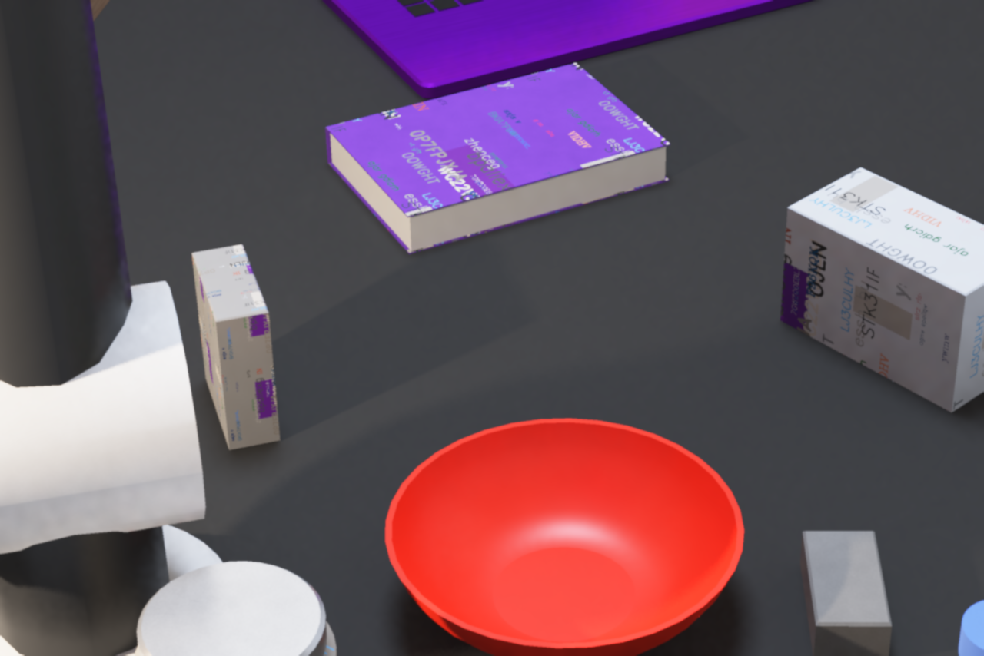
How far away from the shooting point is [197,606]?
937 mm

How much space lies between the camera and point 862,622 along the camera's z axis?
3.397 feet

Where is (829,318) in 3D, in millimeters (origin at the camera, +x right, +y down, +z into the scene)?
(187, -5, 1246)

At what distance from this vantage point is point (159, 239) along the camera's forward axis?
53.66 inches

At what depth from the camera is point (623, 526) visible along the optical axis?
1.116 metres

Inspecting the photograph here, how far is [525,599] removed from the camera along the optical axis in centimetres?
108.1

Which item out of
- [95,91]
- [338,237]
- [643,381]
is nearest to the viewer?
[95,91]

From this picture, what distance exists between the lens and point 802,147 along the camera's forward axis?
1.440m

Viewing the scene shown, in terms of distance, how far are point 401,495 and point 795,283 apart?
0.294m

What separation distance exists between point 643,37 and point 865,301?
0.397 m

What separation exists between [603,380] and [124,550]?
34.3 centimetres

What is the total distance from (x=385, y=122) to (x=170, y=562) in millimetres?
443

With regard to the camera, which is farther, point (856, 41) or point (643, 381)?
point (856, 41)

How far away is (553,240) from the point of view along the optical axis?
53.28 inches

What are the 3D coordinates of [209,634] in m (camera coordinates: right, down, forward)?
(-0.116, 0.126, 0.922)

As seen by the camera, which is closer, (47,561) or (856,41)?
(47,561)

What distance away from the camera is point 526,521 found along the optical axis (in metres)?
1.121

